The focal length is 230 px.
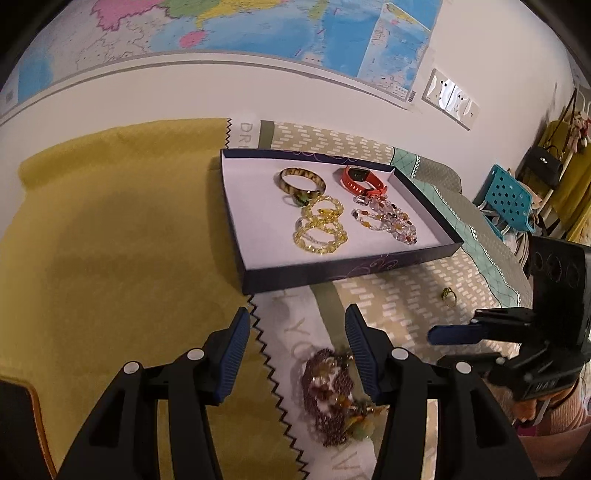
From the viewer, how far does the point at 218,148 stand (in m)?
0.309

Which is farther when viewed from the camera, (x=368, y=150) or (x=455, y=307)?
(x=368, y=150)

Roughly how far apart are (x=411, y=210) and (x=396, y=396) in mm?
334

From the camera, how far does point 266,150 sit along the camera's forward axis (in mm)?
269

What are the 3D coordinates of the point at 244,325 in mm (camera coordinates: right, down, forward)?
(-26, 35, 109)

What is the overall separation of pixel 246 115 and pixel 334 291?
30.2cm

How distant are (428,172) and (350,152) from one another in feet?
0.863

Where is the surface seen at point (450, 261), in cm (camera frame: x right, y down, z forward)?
(21.8, 0.8, 26.9)

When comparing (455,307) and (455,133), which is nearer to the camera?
(455,307)

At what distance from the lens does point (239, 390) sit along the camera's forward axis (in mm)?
119

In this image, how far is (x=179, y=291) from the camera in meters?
0.151

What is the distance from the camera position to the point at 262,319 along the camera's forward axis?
0.512 ft

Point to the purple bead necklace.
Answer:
(331,395)

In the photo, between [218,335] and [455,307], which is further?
[455,307]

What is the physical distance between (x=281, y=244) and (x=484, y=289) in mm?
306

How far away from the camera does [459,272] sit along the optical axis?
258mm

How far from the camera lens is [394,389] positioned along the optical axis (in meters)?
0.062

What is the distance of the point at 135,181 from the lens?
22.0 centimetres
